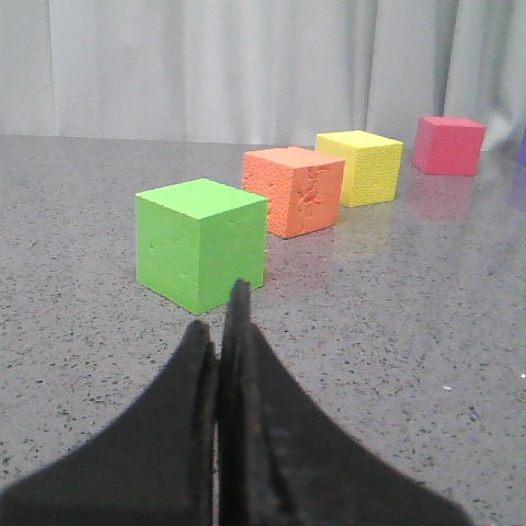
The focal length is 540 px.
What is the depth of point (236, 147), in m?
0.753
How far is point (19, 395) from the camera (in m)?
0.248
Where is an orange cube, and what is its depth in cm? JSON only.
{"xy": [299, 180], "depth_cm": 42.4}
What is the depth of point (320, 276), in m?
0.376
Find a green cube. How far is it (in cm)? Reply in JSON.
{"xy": [202, 227], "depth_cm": 30.0}
